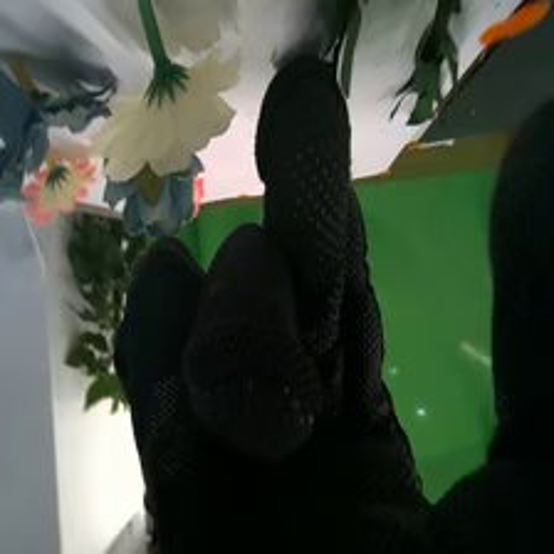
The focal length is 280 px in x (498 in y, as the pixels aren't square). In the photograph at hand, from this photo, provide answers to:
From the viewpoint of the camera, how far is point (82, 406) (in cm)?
265.6

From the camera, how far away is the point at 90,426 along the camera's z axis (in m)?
2.730

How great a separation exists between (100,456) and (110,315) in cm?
86.3

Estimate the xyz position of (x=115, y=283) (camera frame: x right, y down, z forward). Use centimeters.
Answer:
(-158.0, 4.4, 266.4)

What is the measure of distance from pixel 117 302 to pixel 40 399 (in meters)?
0.725

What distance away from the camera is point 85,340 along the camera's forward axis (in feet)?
8.787

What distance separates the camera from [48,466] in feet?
7.793

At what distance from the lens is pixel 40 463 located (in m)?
2.372

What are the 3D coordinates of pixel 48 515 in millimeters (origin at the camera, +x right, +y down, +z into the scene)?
(-1985, 1161, 2378)

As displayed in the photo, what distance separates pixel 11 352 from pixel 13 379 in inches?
5.18

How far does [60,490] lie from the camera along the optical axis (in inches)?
95.76

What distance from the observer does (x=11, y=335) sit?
2341 millimetres

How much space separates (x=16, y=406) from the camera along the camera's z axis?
2354 millimetres

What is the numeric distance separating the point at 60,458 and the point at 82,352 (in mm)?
545

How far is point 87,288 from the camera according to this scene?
2644 millimetres

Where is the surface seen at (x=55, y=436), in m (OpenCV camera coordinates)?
(-1.947, 0.790, 2.406)

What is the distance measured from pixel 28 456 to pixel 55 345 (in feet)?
1.823

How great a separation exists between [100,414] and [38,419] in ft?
1.757
